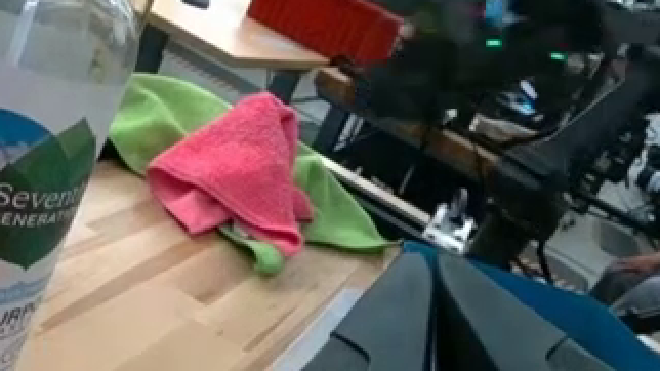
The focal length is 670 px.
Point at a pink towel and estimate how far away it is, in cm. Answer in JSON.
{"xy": [222, 175], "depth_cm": 60.0}
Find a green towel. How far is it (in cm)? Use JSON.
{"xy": [169, 107], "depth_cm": 68.3}
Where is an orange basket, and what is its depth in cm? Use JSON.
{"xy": [333, 21], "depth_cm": 220.6}
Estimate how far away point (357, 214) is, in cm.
72.4
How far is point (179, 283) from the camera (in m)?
0.48
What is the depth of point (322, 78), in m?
1.96
